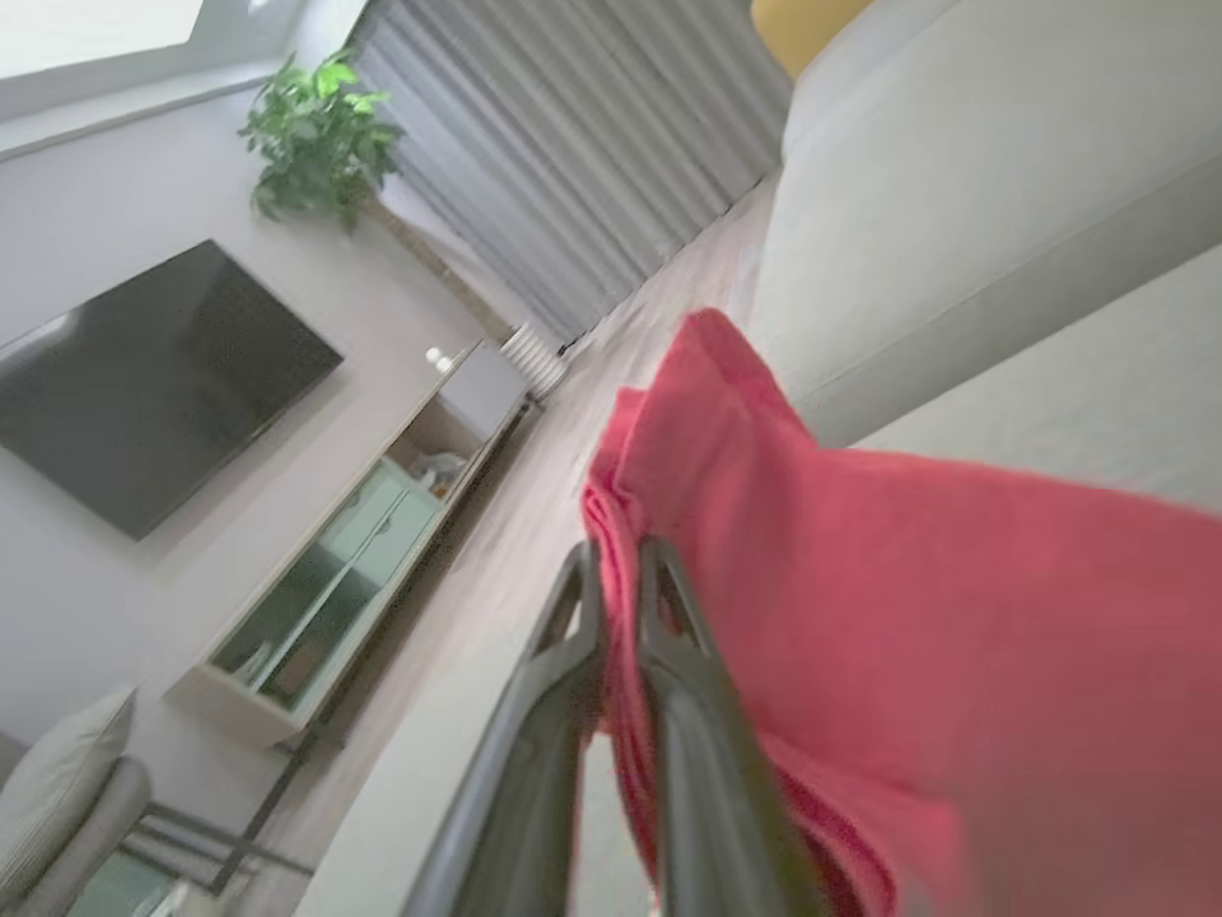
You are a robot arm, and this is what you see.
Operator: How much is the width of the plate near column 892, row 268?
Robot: This photo doesn't show any plate.
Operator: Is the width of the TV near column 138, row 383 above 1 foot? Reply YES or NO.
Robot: YES
